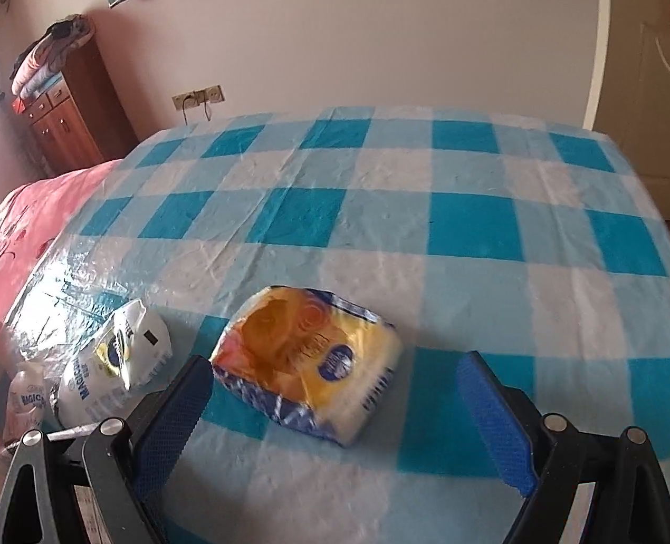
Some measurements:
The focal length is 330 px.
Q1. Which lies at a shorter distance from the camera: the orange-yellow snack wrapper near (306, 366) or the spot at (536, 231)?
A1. orange-yellow snack wrapper near (306, 366)

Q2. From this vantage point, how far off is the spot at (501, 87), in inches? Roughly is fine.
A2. 39

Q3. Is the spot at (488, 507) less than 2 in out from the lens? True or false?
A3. false

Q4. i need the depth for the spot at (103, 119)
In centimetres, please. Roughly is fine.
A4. 143

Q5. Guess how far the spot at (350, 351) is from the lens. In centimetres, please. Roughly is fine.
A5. 13

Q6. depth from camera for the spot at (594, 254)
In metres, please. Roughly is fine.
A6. 0.15

